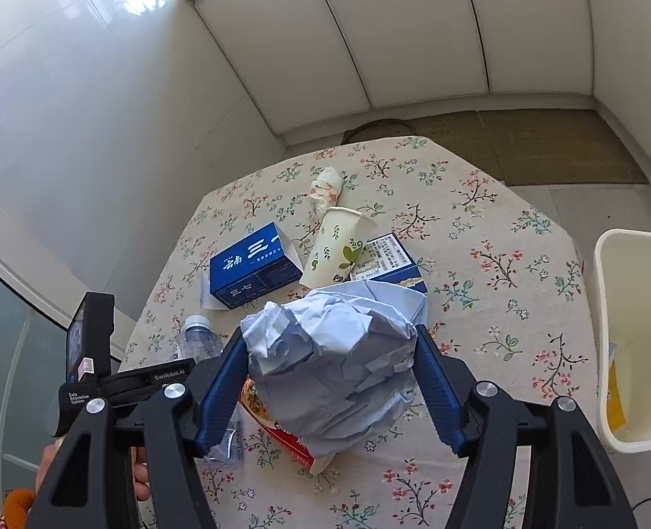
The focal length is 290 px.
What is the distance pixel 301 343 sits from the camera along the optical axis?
9.1 centimetres

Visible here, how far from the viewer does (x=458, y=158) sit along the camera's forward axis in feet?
1.157

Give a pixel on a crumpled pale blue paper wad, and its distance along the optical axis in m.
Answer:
[332,363], 0.096 m

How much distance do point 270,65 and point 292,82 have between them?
0.324 ft

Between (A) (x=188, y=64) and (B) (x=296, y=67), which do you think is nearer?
(A) (x=188, y=64)

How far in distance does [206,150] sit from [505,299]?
821mm

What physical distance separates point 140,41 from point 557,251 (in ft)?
3.148

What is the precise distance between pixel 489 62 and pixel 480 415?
3.146 ft

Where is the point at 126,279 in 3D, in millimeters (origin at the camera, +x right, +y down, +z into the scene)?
(-439, 35, 540)

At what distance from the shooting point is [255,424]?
0.253 metres

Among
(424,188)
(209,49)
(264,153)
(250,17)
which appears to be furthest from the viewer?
(264,153)

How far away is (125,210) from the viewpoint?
53.8 centimetres

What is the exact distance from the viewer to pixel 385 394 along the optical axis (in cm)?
10.4

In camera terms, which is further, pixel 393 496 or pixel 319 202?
pixel 319 202

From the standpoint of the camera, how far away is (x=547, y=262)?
0.735ft

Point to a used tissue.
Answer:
(324,188)

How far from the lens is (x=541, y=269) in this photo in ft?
0.733

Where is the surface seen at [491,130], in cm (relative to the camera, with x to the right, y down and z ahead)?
(50.6, -40.8, 72.8)

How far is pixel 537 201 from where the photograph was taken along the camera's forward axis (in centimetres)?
54.4
